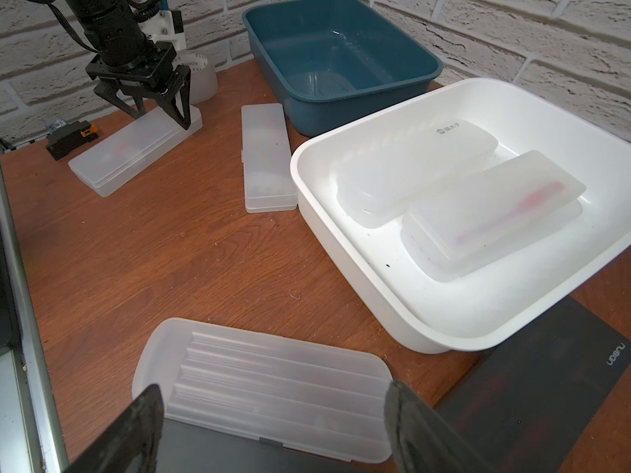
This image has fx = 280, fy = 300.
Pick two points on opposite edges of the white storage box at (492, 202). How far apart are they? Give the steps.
Actual span ≈ 26.9 cm
Edges: (416, 97), (562, 297)
Span in pixels = sqrt((562 - 416)^2 + (297 - 97)^2) = 248 px
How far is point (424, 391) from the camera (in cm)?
24.1
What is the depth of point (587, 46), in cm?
38.0
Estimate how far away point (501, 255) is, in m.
0.302
